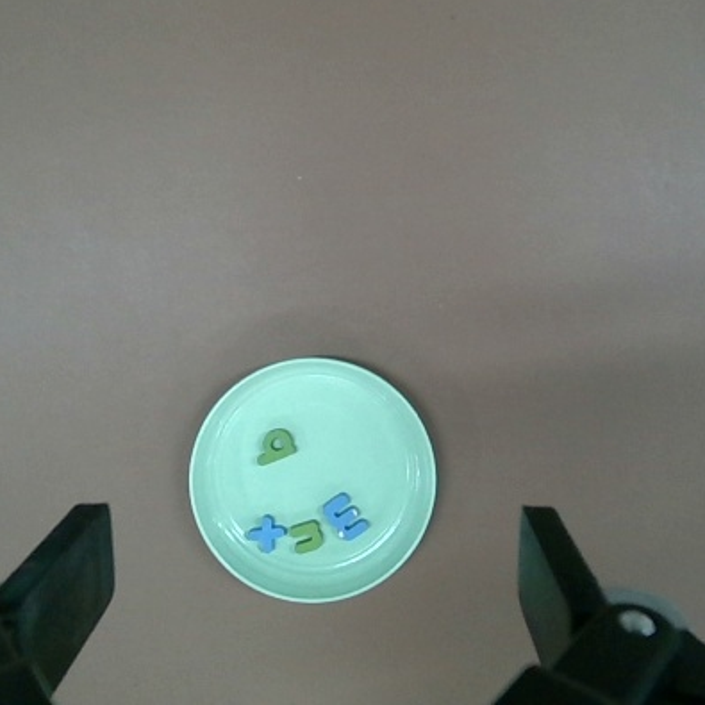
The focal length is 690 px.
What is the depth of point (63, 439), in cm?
58.4
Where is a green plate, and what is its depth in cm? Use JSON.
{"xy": [311, 459], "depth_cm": 58.3}
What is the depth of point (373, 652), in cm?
58.8
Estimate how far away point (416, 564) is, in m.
0.59
